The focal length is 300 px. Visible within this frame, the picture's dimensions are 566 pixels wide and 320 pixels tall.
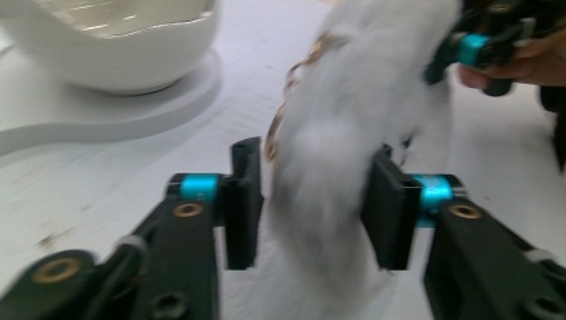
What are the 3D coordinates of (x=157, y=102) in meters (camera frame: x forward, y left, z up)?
(0.215, 0.091, 0.042)

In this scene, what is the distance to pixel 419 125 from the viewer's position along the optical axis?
0.155m

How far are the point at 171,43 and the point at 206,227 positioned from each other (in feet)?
0.495

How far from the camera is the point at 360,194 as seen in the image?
97 millimetres

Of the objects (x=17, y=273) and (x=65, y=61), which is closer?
(x=17, y=273)

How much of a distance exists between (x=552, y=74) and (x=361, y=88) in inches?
8.21

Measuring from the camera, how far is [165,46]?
0.584 feet

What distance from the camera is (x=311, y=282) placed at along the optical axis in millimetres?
124

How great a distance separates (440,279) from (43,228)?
178 mm

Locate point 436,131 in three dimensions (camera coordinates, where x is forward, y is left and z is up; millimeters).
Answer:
(161, -83, 16)

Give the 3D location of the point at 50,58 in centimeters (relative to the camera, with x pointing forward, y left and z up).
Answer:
(16.9, 13.3, 5.8)

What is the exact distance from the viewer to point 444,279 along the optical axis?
7.0cm

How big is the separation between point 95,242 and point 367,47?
15.8 centimetres

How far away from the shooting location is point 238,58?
1.018 feet

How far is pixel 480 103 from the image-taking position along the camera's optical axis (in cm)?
32.2

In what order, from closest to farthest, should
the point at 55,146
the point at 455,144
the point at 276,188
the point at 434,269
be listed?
the point at 434,269 < the point at 276,188 < the point at 55,146 < the point at 455,144

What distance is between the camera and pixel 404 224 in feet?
0.257

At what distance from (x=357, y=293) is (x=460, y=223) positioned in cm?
7.8

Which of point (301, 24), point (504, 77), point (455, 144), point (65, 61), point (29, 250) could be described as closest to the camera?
point (29, 250)

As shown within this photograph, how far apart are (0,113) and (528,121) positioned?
451 mm

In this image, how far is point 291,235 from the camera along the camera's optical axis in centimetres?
11.8

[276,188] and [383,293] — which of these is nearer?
[276,188]

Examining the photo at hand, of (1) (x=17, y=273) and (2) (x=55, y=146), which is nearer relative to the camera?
(1) (x=17, y=273)
